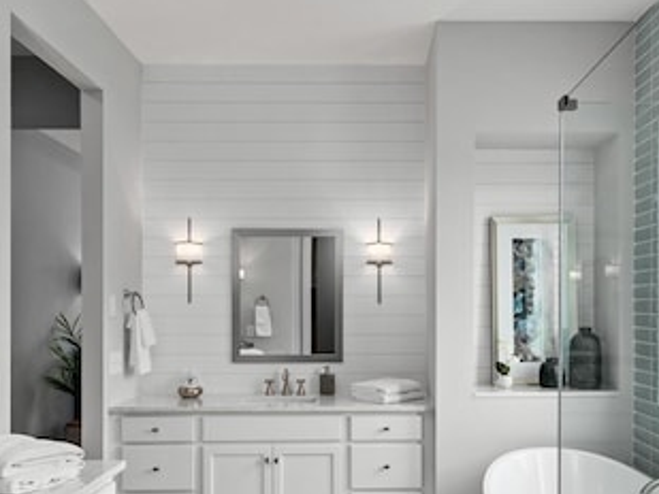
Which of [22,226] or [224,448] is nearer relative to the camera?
[224,448]

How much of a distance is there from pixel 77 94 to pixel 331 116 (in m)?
1.63

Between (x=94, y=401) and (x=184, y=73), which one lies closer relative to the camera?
(x=94, y=401)

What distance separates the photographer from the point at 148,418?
13.1 ft

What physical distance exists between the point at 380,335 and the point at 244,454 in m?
1.15

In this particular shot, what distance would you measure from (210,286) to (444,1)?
7.26ft

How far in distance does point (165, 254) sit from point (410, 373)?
1747mm

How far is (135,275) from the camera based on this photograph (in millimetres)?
4412

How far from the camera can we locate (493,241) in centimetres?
423

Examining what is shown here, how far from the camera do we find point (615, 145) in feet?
4.89

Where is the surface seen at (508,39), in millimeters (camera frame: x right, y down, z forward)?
(987, -1127, 3892)

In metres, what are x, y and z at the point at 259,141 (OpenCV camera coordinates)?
(-0.44, -0.66, 4.60)

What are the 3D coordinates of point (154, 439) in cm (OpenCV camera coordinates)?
(-98, 110, 396)

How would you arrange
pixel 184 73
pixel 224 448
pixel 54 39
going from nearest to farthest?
pixel 54 39 < pixel 224 448 < pixel 184 73

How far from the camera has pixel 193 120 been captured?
4.63 meters

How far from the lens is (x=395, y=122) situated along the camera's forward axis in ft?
14.9

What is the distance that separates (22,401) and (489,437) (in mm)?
3202

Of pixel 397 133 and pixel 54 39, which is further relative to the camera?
pixel 397 133

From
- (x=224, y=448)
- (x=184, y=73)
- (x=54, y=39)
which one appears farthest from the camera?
(x=184, y=73)

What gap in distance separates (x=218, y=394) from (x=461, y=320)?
1662 millimetres

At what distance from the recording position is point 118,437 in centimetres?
399

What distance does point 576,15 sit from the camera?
378 centimetres

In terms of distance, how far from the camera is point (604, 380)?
1.49 m
